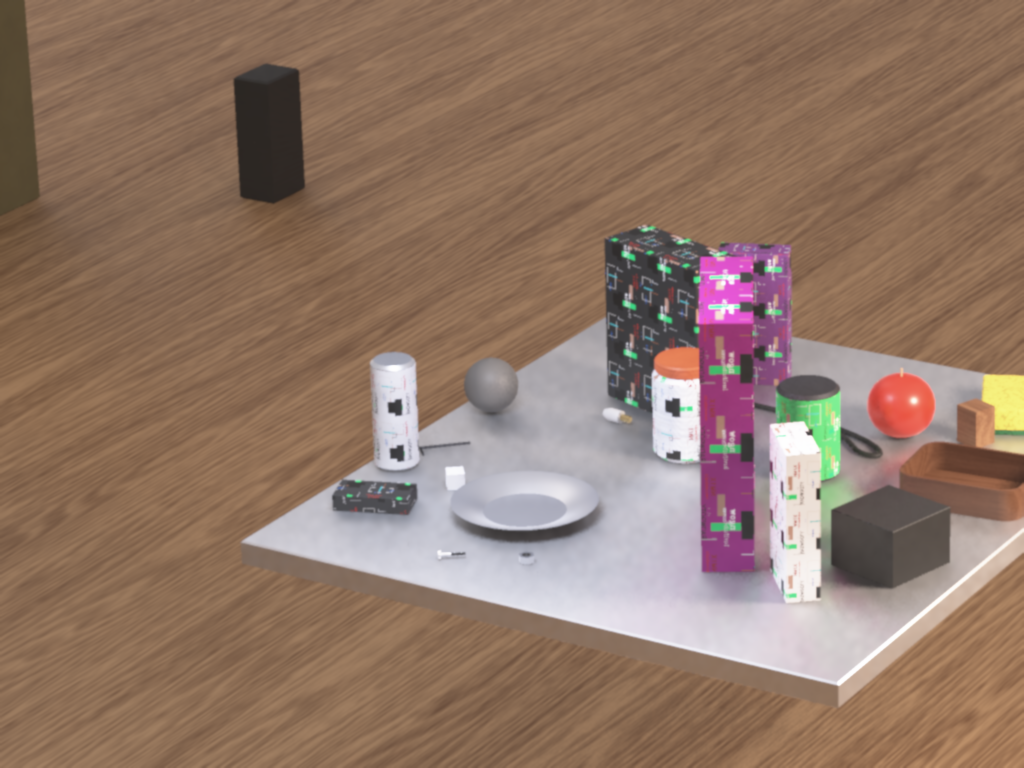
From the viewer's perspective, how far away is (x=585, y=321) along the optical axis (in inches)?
281.13

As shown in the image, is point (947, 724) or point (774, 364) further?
point (947, 724)

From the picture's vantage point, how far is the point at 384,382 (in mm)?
4615

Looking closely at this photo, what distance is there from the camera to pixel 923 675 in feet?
18.892

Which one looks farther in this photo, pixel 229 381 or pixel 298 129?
pixel 298 129

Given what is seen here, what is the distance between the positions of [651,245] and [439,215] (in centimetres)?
296.7

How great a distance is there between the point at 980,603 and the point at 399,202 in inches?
84.25

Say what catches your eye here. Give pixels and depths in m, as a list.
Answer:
- jar (676, 405): 4.626 m

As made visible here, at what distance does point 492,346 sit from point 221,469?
693 mm

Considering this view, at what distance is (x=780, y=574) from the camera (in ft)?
14.141

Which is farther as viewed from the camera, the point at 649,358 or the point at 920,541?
the point at 649,358

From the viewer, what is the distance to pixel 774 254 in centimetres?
481.3

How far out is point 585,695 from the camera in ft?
18.798

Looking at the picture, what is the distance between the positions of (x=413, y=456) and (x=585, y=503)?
0.808ft

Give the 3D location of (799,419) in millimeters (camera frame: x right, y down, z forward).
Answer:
(332, 41, 4559)

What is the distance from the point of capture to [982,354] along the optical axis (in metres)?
6.933

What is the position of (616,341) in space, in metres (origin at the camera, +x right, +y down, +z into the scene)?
(0.128, -0.052, 4.821)

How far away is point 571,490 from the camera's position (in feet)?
14.974
